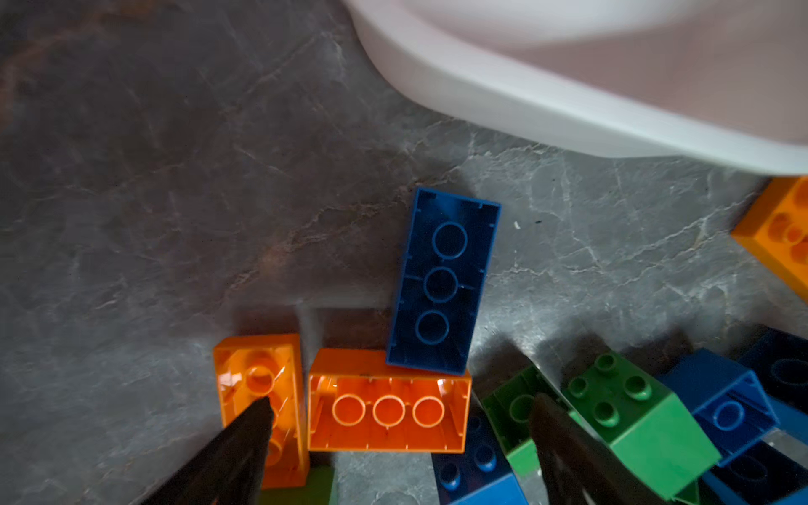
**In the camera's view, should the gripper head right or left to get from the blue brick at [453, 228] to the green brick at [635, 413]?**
Right.

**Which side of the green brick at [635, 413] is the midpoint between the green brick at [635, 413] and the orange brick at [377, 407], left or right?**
Left.

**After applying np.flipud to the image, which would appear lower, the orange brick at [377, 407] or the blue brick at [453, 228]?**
The blue brick.

